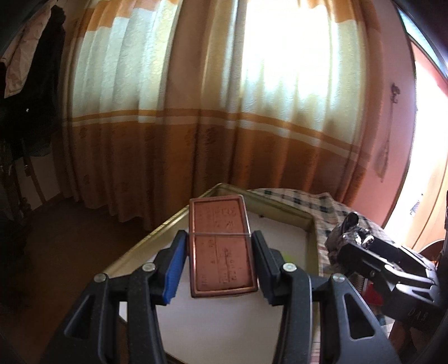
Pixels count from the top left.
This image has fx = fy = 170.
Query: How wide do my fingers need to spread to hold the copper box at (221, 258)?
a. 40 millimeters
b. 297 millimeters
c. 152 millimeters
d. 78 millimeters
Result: a. 40 millimeters
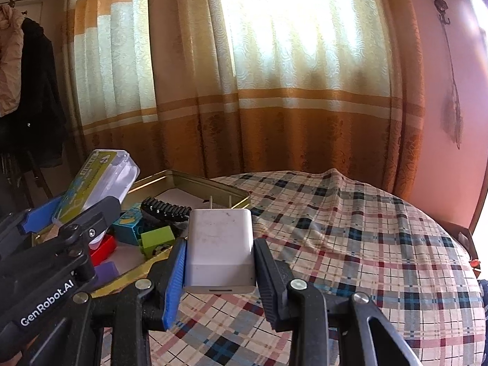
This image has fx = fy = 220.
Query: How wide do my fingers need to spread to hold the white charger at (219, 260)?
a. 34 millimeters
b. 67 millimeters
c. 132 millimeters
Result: a. 34 millimeters
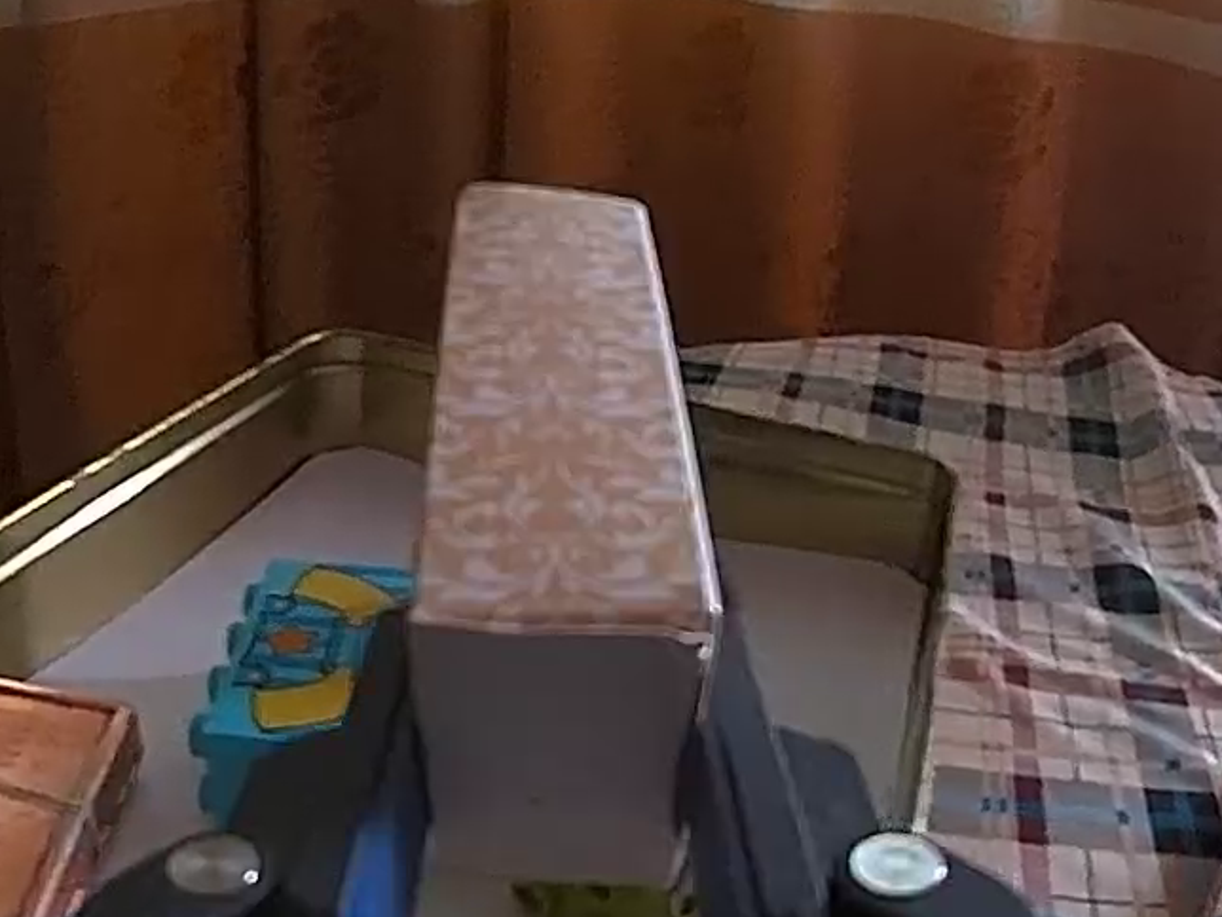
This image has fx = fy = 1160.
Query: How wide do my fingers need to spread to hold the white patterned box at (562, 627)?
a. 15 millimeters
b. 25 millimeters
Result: b. 25 millimeters
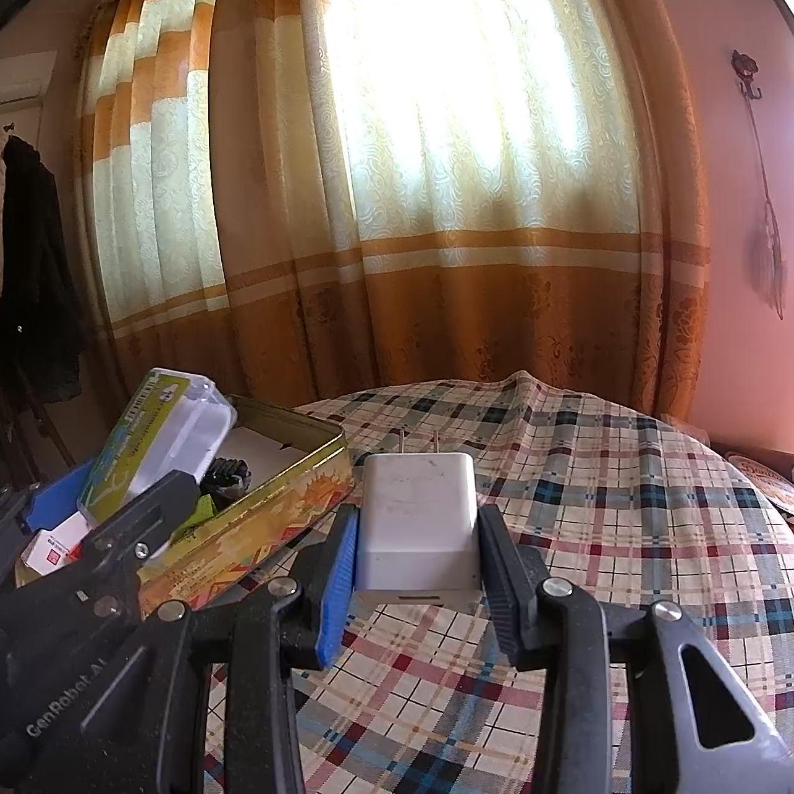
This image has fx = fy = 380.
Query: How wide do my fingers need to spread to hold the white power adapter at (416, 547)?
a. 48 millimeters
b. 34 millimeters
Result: b. 34 millimeters
